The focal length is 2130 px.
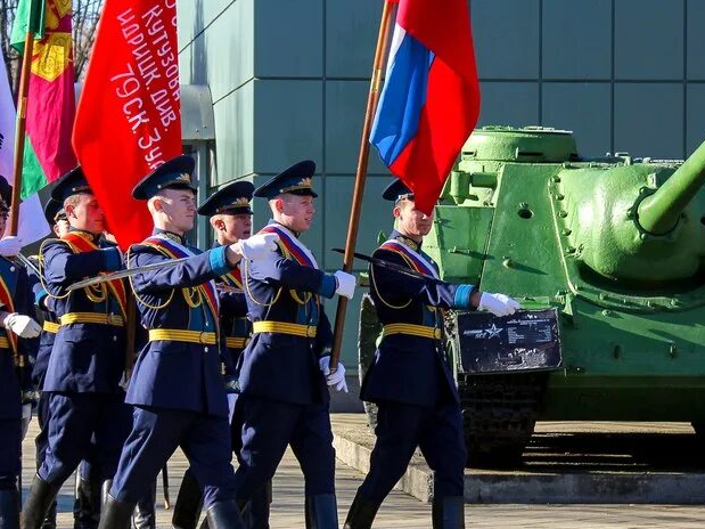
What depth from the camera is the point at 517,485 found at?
13.0 metres

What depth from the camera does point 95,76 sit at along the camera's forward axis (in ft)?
36.5

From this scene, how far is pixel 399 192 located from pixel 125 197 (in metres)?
1.41

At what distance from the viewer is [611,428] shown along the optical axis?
60.9 feet

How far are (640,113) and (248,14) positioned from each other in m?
5.07

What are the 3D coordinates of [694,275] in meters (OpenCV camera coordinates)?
(2.18, 0.07, 13.66)

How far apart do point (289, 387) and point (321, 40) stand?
17663 mm

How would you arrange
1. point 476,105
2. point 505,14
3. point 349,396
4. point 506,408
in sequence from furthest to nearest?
point 505,14, point 349,396, point 506,408, point 476,105

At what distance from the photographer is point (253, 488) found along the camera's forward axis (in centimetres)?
948

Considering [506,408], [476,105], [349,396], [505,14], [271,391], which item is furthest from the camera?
[505,14]

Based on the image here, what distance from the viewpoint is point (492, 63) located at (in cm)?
2653

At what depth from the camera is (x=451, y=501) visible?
31.1 ft

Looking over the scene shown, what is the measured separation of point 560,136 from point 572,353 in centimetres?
318

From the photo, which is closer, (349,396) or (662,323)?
(662,323)

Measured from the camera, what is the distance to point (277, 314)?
9.34m

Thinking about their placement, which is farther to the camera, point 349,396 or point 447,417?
point 349,396

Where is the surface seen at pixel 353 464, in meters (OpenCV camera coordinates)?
(0.01, 1.44, 15.36)

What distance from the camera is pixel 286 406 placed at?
9287 millimetres

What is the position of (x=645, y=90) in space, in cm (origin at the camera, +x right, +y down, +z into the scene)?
(366, -217, 2668)

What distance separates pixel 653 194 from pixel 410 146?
328 centimetres

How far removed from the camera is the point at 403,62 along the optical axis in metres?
10.7

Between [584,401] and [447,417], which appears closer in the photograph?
[447,417]

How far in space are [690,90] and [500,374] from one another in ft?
48.1
